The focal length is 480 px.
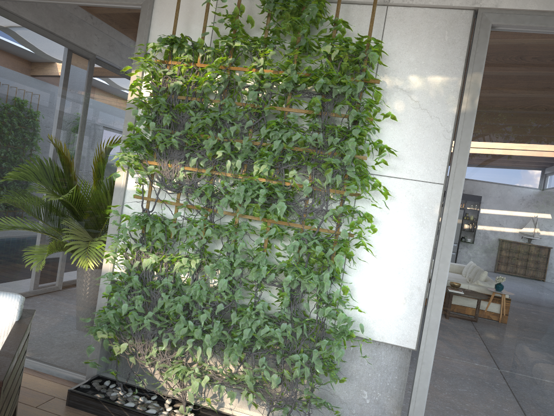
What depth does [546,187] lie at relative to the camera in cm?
254

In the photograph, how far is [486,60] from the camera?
2.63 metres

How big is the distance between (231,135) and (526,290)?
1854 millimetres

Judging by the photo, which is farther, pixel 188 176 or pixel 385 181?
pixel 188 176

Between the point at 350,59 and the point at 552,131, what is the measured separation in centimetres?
113

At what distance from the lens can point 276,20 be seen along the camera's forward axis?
2.77 metres

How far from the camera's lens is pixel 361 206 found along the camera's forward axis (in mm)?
2781

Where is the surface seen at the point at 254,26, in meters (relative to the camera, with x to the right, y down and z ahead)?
(-0.14, -1.12, 2.97)

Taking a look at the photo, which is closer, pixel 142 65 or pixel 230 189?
pixel 230 189

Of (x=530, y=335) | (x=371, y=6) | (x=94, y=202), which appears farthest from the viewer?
(x=94, y=202)

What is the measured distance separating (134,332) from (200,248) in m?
0.65

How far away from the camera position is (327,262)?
2.68 metres

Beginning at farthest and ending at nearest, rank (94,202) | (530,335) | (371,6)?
(94,202) > (371,6) > (530,335)

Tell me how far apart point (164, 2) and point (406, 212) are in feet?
6.71

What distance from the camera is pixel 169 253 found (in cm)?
295

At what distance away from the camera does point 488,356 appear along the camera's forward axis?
2.61 metres

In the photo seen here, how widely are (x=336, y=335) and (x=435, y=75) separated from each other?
1.55 meters

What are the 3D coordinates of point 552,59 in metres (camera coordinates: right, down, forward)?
(1.46, -0.79, 2.54)

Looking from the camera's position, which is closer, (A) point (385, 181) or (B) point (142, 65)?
(A) point (385, 181)

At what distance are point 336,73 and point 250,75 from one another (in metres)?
0.50

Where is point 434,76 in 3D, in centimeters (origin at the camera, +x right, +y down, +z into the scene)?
(88, -74, 268)

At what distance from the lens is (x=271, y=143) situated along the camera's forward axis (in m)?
2.80

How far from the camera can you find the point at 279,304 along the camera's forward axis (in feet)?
9.53
